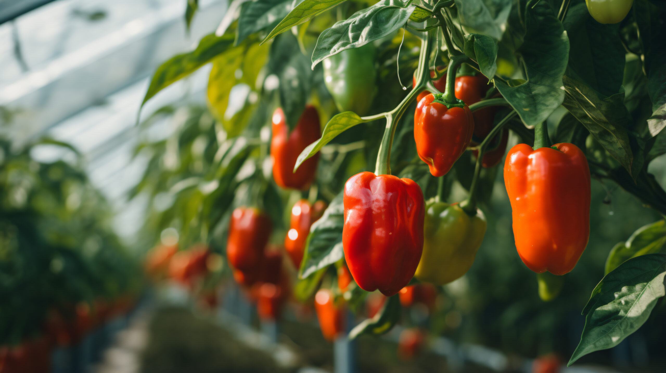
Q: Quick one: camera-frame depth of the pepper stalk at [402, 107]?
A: 479 millimeters
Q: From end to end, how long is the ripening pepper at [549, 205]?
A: 105 millimeters
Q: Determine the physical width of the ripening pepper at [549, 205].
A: 66 millimeters
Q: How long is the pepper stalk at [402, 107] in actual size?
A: 143 millimeters
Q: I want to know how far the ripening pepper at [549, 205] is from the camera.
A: 436 millimeters
